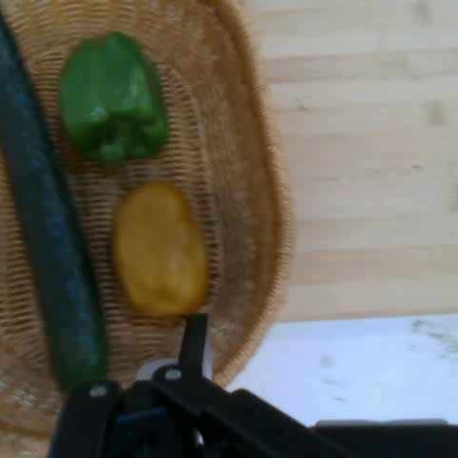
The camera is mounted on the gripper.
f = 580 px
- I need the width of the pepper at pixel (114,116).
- about 7 cm
